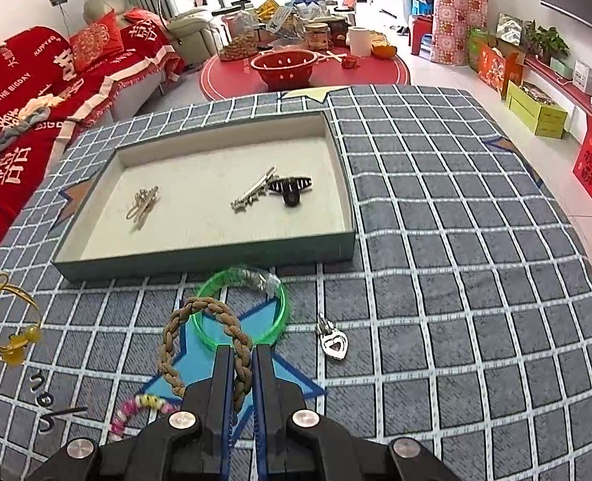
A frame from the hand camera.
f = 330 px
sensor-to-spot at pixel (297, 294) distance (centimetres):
25.8
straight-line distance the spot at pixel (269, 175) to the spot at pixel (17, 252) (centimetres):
36.6
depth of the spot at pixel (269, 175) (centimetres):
34.4
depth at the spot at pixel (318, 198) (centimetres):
32.8
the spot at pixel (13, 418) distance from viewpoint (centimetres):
18.4
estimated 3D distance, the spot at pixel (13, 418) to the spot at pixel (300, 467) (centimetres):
30.5
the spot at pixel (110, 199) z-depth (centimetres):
37.8
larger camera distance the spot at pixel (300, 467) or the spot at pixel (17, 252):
spot at pixel (17, 252)
